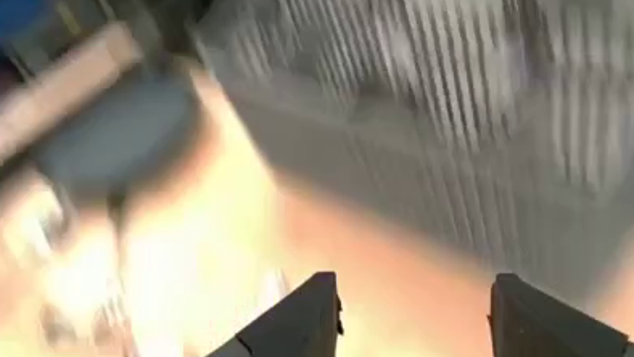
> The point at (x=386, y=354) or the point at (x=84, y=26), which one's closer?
The point at (x=386, y=354)
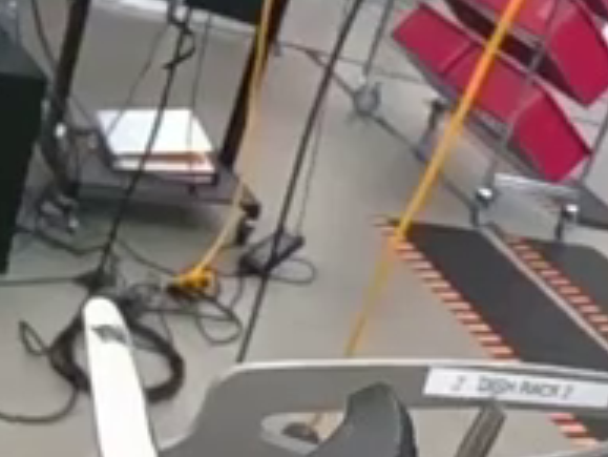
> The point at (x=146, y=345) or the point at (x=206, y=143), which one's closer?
The point at (x=146, y=345)
